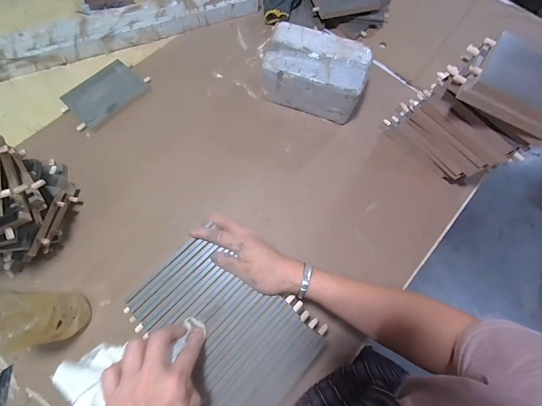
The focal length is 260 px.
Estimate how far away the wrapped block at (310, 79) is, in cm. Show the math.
Endpoints: (264, 54), (365, 87)
True span ≈ 22.5 cm
Span in the image = √((365 − 264)² + (87 − 54)²) = 106 px
Depth = focal length × true span / span in the image = 260 × 22.5 / 106 = 55.2 cm
